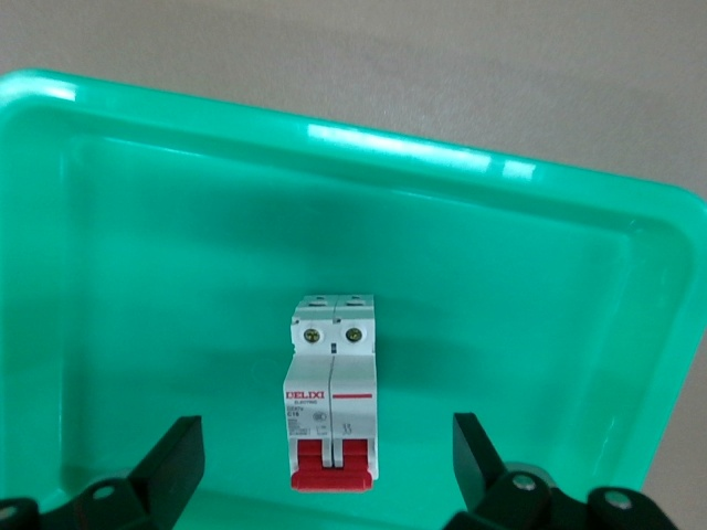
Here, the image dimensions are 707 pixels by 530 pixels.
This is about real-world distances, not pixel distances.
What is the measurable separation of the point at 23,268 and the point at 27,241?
0.046 ft

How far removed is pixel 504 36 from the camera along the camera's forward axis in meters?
0.19

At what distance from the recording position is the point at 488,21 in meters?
0.19

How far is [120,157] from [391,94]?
5.28 inches

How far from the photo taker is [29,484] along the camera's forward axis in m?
0.24

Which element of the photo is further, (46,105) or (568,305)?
(568,305)

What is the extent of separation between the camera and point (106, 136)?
204 millimetres

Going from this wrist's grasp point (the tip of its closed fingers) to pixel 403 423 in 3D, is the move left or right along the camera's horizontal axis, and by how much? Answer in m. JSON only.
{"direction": "right", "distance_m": 0.037}

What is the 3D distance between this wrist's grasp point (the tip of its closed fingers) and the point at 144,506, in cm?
7.0

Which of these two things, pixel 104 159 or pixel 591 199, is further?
pixel 104 159

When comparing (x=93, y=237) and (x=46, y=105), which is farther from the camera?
(x=93, y=237)

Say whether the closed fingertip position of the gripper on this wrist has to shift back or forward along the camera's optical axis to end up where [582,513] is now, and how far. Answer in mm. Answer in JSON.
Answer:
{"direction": "back", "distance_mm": 65}

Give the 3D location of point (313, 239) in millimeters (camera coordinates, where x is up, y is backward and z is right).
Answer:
(14, -213, -21)

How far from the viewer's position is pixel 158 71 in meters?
0.20

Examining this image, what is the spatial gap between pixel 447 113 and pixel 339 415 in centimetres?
14.2

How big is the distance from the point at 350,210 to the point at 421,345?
0.08 metres

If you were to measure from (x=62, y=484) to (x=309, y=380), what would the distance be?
0.20 metres

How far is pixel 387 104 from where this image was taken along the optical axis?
19.8cm

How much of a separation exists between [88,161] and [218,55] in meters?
0.08

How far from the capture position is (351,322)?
0.585 ft

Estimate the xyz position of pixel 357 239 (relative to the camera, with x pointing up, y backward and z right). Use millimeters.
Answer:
(14, -212, 1)

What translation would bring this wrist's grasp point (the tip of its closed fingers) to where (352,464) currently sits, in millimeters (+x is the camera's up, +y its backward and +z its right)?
(-17, -1, 10)

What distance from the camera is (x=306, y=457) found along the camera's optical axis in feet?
0.55

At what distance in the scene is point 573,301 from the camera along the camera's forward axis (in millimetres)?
215

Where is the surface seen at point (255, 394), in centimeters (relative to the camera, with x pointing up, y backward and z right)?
(-7.1, -23.5, -5.5)
